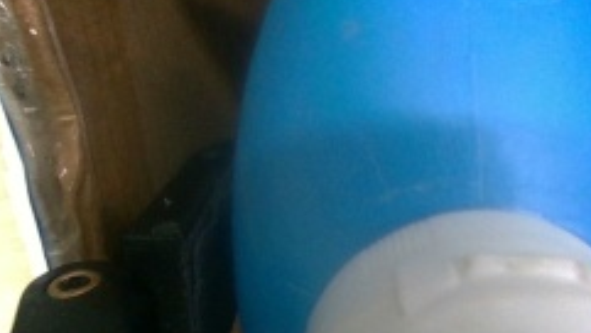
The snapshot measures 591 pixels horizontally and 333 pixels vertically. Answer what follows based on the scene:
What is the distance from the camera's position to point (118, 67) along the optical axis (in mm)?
84

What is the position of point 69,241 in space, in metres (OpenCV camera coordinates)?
(-0.026, 0.009, 0.065)

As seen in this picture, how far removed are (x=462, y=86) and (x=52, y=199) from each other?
5.2cm

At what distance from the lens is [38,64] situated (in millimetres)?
64

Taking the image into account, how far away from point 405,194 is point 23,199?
25.8 cm

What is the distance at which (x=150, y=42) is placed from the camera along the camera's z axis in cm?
9.6

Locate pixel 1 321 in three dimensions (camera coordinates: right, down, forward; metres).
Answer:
(-0.156, 0.083, 0.307)

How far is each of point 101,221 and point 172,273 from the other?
11mm

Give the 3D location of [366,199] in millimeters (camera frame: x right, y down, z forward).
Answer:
(9, 4, 66)

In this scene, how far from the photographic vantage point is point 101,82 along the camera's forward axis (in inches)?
3.09

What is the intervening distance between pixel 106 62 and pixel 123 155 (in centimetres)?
1.7

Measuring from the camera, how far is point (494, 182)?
64 mm

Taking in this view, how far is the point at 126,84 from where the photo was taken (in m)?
0.086

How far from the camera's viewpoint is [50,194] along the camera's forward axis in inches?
2.71

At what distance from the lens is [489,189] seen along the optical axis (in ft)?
0.208

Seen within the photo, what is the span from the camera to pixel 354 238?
67 mm
